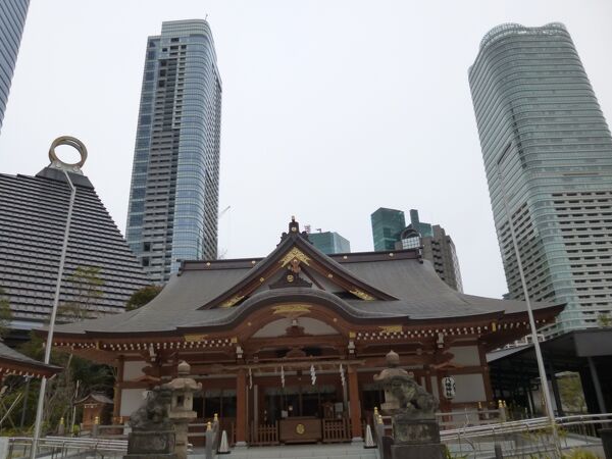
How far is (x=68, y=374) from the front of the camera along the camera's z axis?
29.8m

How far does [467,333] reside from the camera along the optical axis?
16.2 meters

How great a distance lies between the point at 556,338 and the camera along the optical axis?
1718 cm

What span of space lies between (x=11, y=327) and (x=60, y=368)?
119 ft

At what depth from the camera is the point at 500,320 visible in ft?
52.3

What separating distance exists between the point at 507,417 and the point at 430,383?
2.95 m

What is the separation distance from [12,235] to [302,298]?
55.4 metres

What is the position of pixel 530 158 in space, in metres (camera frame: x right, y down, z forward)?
(31.53, -9.93, 62.51)

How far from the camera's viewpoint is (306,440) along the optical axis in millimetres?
15861

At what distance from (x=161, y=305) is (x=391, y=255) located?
43.3ft

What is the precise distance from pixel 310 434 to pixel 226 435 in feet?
10.1

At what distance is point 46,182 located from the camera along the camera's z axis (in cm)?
6714

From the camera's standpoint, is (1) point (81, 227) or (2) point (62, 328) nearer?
(2) point (62, 328)

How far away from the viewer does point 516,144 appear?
97.2 ft

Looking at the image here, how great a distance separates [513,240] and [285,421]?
10960mm

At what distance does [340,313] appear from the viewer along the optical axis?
15.6 m

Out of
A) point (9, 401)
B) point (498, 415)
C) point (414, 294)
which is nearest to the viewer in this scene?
point (498, 415)

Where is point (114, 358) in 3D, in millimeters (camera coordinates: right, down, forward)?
(-8391, 5662, 19188)

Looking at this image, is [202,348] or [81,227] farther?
[81,227]

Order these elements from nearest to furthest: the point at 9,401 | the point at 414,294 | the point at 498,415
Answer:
the point at 498,415 → the point at 414,294 → the point at 9,401

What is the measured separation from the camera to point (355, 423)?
15549 millimetres

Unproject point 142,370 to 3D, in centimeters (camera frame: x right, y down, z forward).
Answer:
(-667, 575, 1783)
